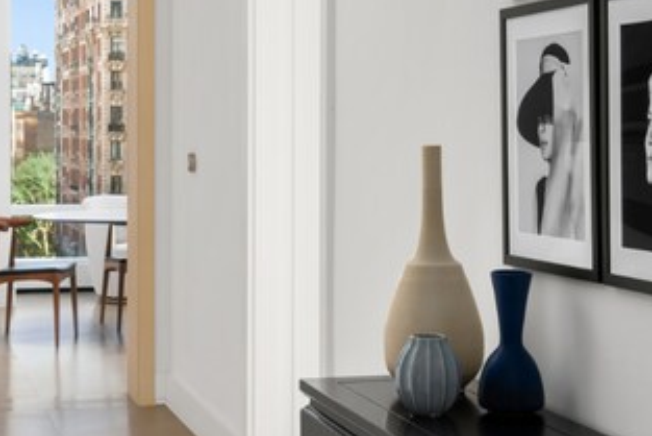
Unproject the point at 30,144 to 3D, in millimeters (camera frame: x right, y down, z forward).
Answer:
(-2138, -526, 9917)

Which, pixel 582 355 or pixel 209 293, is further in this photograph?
pixel 209 293

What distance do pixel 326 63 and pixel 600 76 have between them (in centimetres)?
165

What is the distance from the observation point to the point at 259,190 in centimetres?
502

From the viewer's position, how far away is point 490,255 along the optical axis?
118 inches

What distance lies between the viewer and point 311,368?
5051 millimetres

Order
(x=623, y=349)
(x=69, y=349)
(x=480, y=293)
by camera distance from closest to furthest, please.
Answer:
1. (x=623, y=349)
2. (x=480, y=293)
3. (x=69, y=349)

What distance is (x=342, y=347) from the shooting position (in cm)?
393

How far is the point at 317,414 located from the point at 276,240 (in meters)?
2.19

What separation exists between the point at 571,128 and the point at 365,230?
1261mm

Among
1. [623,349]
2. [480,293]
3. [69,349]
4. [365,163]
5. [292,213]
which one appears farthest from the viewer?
[69,349]

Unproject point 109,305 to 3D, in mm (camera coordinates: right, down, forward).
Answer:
(-1443, 583, 9204)

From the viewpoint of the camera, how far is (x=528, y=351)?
2763mm

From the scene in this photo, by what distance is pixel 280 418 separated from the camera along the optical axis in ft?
16.5

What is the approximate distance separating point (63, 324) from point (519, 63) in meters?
6.32

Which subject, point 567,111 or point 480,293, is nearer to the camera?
point 567,111

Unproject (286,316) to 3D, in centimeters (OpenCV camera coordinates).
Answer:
(-14, 36, 507)

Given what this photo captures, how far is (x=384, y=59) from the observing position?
3580 millimetres

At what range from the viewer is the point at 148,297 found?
6.36m

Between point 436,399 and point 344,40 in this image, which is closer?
point 436,399

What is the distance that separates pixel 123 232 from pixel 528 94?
645 cm

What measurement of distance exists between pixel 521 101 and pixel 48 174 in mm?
7612

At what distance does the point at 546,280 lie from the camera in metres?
2.75
